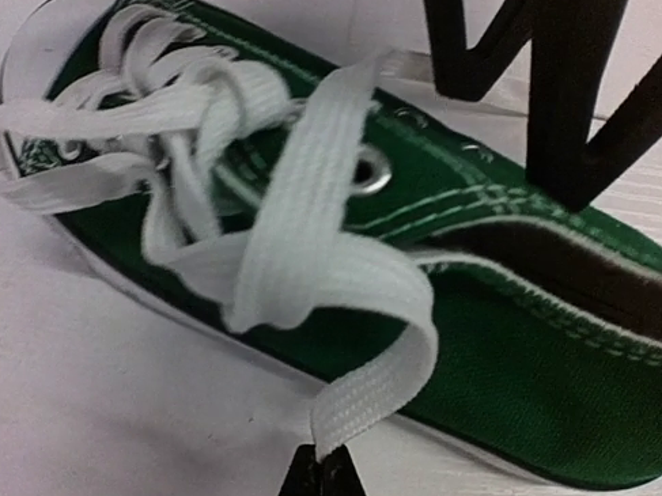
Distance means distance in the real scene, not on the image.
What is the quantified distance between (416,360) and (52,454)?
5.13 inches

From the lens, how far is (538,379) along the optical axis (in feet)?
0.274

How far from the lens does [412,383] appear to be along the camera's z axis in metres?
0.087

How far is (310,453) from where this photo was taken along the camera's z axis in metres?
0.088

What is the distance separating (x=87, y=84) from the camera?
0.100m

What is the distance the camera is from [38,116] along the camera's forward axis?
0.069 metres

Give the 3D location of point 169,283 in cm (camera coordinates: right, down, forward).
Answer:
(-4.0, 0.9, 11.1)

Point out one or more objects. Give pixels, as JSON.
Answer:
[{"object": "flat white lace", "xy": [311, 246]}]

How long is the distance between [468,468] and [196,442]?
78 millimetres

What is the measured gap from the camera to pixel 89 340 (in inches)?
5.45

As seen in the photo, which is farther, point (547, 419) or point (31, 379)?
point (31, 379)

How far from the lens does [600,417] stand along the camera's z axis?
0.255ft

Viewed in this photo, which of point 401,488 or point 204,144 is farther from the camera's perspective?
point 401,488

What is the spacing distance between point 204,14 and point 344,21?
6.3 cm

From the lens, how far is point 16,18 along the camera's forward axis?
7.65 inches

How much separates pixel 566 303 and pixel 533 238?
1.5 centimetres

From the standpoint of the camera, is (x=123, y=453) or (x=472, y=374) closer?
(x=472, y=374)

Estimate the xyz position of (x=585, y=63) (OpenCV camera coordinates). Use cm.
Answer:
(3.9, -2.8, 6.0)
